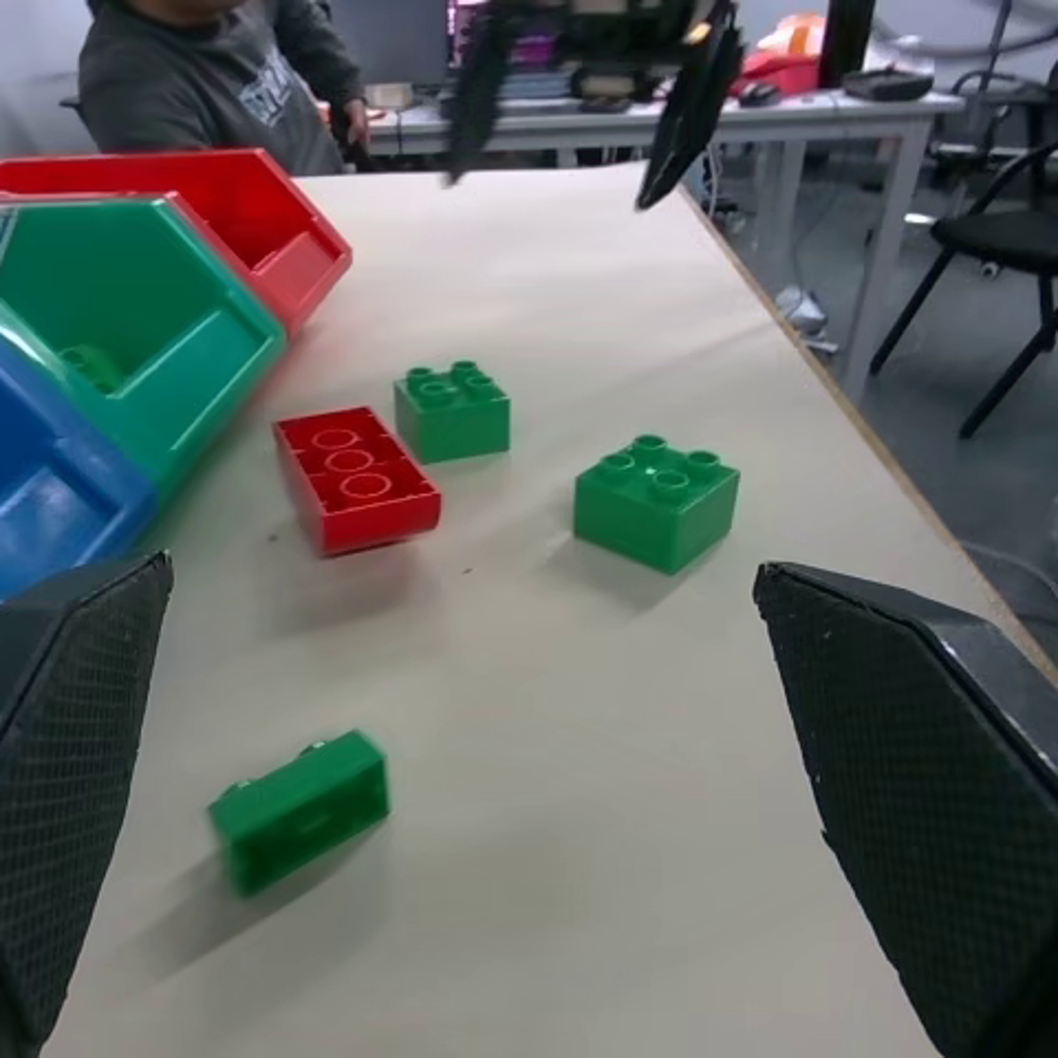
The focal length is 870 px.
If the frame were rotated by one half-turn, where would the green square block seen at (653, 505) sit relative to the red block seen at (358, 490), right or left? -> left
Is the list [the red block seen at (358, 490), the green square block seen at (653, 505)] already sorted by image x from largest to smallest, with x growing rightward? -> no
